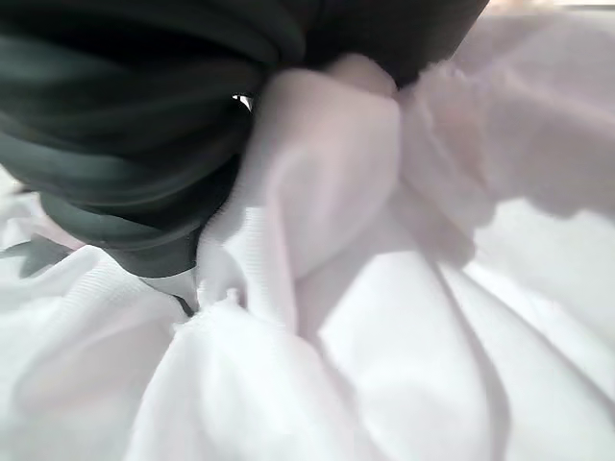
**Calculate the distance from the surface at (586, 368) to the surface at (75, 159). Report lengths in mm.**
150 millimeters

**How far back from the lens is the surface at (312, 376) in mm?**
73 millimeters

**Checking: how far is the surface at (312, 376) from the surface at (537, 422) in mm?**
70 millimeters

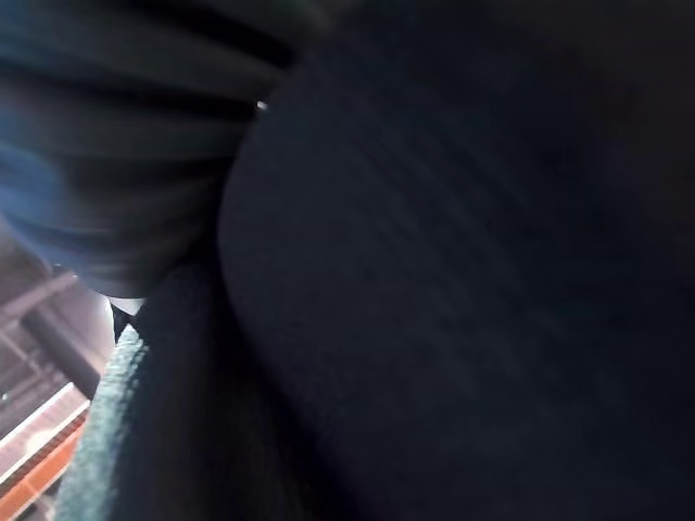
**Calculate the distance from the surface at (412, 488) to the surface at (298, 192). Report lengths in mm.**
57 millimeters

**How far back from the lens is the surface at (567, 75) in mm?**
48 millimeters

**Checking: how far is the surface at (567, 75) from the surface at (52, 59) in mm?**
71 millimeters

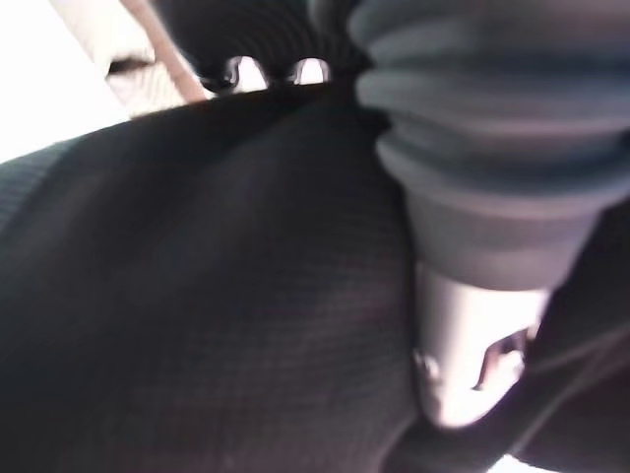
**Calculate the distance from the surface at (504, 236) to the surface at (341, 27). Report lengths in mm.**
54 millimeters

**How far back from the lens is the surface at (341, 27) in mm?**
63 millimeters

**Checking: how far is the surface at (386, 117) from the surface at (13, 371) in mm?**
123 millimeters

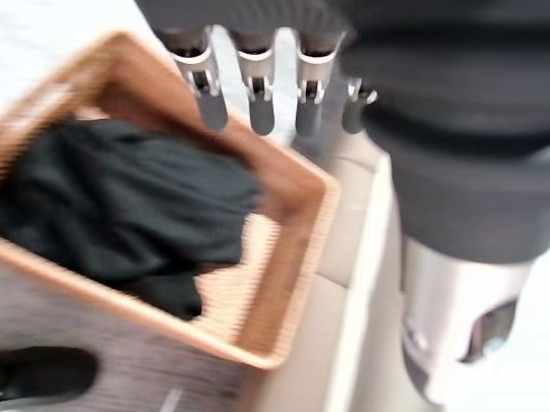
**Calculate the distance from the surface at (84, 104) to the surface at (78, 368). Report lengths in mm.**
356 millimeters

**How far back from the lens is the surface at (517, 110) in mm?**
52 millimeters

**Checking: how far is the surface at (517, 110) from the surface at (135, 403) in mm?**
559 millimeters

